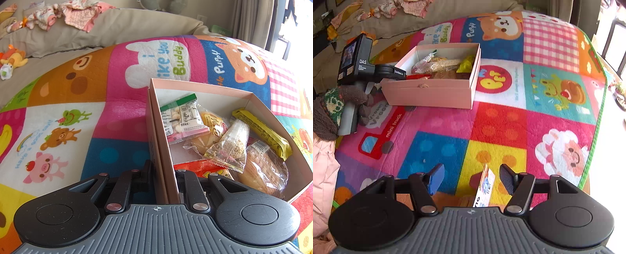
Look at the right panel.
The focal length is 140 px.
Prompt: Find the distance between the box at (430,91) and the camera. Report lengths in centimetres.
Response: 26.2 cm

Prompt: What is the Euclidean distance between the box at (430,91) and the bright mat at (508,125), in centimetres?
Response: 16.0 cm

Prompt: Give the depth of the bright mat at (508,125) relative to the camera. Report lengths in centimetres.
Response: 26.6 cm

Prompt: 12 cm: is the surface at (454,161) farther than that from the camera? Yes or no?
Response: Yes

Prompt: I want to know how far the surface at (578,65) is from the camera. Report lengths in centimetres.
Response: 34.3 cm

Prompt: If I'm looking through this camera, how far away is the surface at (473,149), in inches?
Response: 9.4 in

